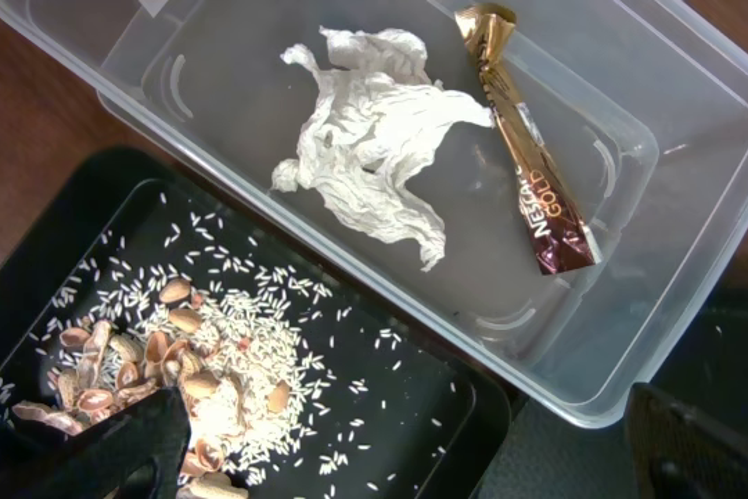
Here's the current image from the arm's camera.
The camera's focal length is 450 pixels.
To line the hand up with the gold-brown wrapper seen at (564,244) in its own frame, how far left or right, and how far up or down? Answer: Right: 9.3 centimeters, then down: 4.4 centimeters
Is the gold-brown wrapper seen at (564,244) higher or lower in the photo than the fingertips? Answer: Higher
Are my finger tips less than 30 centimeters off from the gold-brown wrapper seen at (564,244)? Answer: Yes
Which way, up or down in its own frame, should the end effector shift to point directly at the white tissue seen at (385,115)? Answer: Up
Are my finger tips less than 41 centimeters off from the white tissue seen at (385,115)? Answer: Yes
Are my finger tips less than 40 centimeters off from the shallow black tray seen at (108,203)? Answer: Yes
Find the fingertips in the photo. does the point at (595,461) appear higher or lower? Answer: Lower
